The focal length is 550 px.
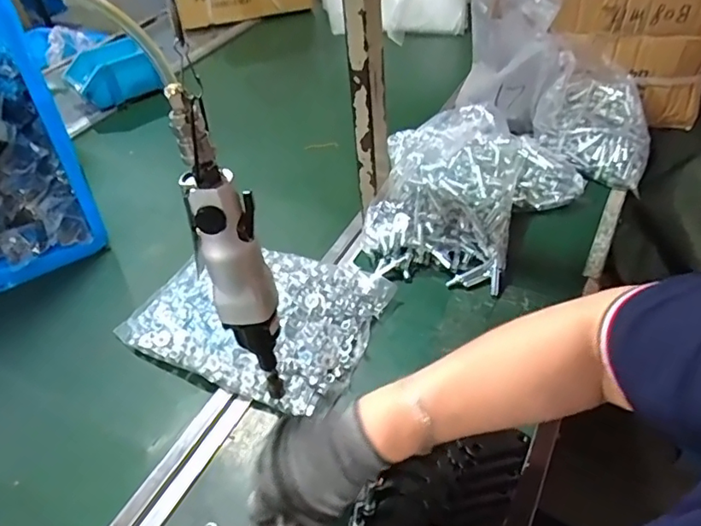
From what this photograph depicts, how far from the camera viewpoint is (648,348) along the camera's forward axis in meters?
0.329

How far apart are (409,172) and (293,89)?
0.467 m

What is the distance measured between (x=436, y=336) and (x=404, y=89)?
887 mm

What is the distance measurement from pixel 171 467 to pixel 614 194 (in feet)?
2.157

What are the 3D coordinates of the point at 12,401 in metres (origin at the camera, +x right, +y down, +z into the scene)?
(-0.367, 0.151, 0.595)

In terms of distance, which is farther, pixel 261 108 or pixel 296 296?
pixel 261 108

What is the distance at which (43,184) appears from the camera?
76.8cm

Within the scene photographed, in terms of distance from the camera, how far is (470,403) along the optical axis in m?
0.411

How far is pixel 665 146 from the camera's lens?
108.9cm

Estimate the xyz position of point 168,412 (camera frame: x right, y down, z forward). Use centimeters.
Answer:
(-19.2, 15.8, 57.7)

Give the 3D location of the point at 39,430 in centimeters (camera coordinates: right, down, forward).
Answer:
(-32.3, 17.5, 57.0)

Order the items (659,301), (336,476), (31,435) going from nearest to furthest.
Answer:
1. (659,301)
2. (336,476)
3. (31,435)

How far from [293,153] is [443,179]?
34.7 cm

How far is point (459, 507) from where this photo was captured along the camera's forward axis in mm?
462

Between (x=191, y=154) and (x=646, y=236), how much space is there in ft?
3.627

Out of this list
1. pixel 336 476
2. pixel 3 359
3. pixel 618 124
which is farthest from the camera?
pixel 618 124

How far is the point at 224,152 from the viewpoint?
103.4 centimetres

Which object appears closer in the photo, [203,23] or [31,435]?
[31,435]

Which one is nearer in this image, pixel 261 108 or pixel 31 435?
pixel 31 435

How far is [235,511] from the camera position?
0.486 meters

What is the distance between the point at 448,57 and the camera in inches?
50.51

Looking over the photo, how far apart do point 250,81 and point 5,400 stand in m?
0.831

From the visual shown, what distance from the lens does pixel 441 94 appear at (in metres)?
1.326
